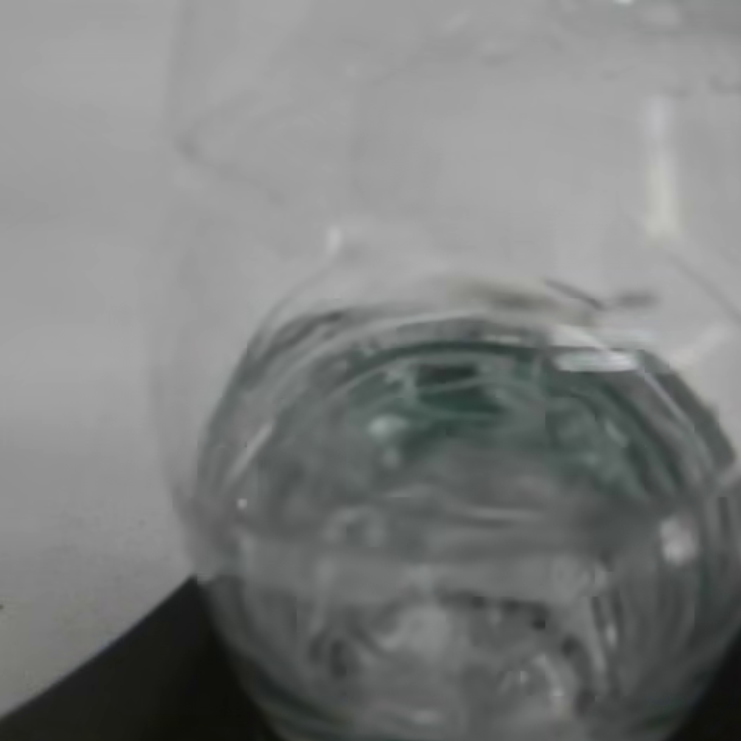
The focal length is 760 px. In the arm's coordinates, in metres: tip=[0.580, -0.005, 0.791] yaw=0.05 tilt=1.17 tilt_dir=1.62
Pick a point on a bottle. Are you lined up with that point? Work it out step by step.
Bottle: at (496, 272)
Going straight down, the gripper lands at: (455, 706)
Gap right in the picture ≈ 0.016 m
Gap up in the picture ≈ 0.170 m
Picture right, in the arm's axes = (cos(yaw), sin(yaw)) = (cos(0.05), sin(0.05)) = (0.999, 0.050)
Picture up, in the arm's axes = (-sin(yaw), cos(yaw)) = (-0.050, 0.999)
Move = gap right × picture right + gap up × picture up = 0.016 × (0.999, 0.050) + 0.170 × (-0.050, 0.999) = (0.007, 0.171) m
Target = tip + move = (0.580, -0.005) + (0.007, 0.171) = (0.587, 0.166) m
Distance to move = √(0.007² + 0.171²) = 0.171 m
Lined up (within 0.02 m)? 0.171 ≥ 0.02, so no
